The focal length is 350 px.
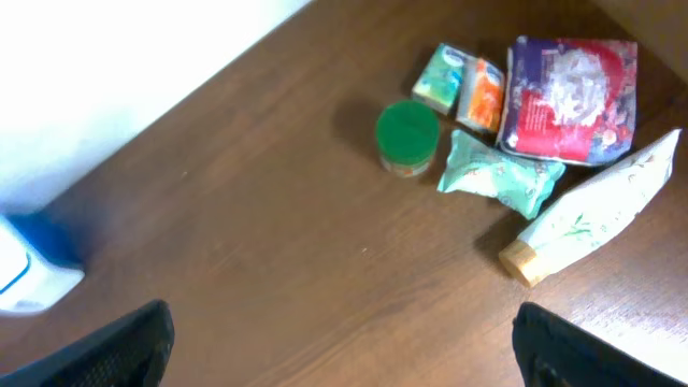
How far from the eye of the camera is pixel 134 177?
20.21 inches

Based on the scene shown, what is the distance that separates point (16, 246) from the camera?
1.429ft

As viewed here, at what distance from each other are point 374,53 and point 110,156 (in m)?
0.42

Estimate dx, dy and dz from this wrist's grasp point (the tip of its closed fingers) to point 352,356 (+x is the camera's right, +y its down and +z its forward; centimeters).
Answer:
(1.4, 16.1, 32.0)

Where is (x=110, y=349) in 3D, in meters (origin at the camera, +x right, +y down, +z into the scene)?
(-0.047, 0.032, 0.071)

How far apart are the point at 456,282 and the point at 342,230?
0.492ft

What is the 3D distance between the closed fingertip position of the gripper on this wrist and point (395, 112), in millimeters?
310

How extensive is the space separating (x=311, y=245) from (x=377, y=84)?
235 millimetres

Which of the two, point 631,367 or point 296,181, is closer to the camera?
point 631,367

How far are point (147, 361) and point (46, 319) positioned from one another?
573mm

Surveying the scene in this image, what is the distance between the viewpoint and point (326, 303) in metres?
0.43

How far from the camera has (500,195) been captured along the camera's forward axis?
392mm

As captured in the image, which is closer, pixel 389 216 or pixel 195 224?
pixel 389 216

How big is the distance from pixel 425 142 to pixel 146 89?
0.38 m

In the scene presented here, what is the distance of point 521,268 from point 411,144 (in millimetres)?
172

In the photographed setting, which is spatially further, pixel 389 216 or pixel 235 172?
pixel 235 172

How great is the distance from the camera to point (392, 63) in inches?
18.83

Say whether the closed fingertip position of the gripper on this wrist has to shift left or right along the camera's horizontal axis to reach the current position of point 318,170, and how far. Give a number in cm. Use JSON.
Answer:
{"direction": "left", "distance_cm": 2.9}

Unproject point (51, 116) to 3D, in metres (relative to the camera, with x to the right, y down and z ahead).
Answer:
(-0.356, -0.093, 0.424)

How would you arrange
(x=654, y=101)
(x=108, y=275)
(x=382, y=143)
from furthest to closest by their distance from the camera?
(x=108, y=275), (x=654, y=101), (x=382, y=143)

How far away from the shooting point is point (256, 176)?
0.48m

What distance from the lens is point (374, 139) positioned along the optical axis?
0.46 metres

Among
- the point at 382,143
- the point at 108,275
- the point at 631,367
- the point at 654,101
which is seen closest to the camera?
the point at 631,367

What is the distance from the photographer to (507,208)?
416 millimetres

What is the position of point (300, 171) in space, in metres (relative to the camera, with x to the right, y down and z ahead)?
(-0.054, -0.028, 0.471)

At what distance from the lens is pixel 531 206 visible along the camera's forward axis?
38.3 centimetres

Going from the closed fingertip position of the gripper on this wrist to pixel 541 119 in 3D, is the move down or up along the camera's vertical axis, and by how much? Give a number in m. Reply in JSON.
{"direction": "up", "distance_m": 0.112}
